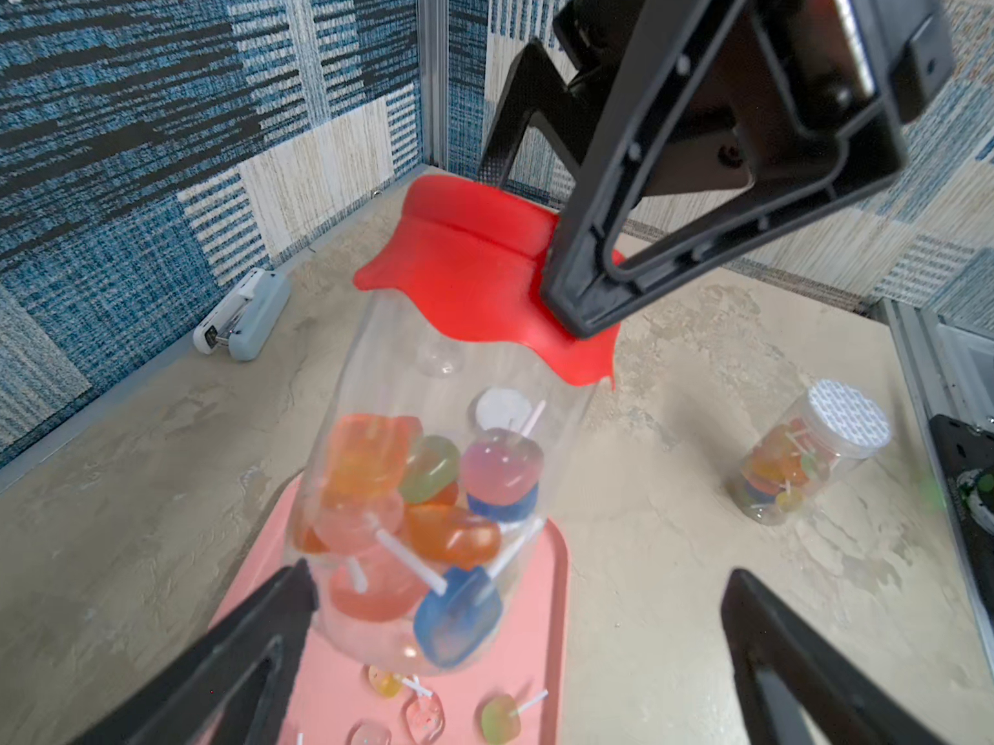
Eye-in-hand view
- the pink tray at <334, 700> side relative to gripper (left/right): left
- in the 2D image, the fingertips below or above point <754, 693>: above
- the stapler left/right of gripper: left
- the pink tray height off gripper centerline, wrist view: down by 202 millimetres
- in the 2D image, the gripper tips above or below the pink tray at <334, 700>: above
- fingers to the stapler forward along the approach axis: 311 millimetres
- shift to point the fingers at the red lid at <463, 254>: left by 12 millimetres, then up by 63 millimetres
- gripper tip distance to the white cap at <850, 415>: 304 millimetres
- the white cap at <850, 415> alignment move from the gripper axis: right by 228 millimetres, then down by 86 millimetres
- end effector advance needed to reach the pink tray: 77 millimetres
